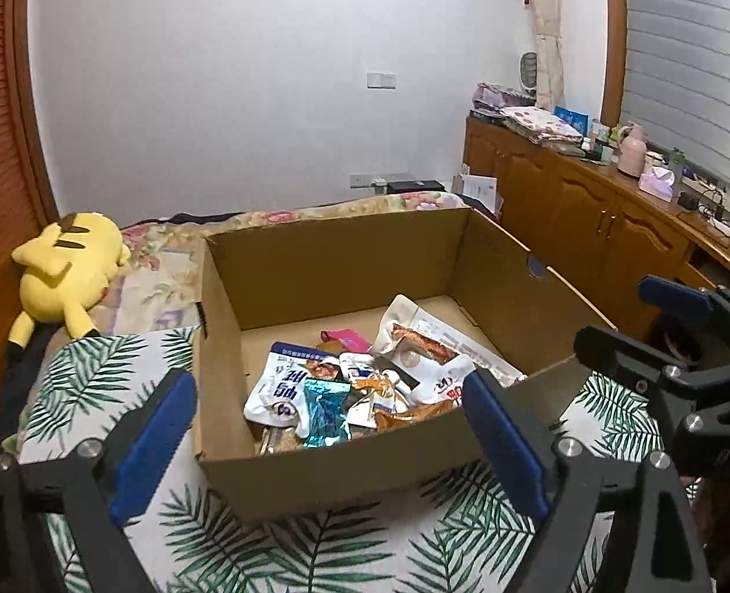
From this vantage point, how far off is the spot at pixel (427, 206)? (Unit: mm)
Approx. 1331 mm.
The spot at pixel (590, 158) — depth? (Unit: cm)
Approx. 137.9 cm.
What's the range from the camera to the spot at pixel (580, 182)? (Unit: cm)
Approx. 130.8 cm.
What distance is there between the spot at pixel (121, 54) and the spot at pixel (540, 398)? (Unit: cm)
Approx. 201.5 cm.
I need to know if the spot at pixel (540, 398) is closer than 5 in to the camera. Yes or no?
No.
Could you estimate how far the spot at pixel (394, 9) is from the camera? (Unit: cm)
Approx. 146.3 cm.
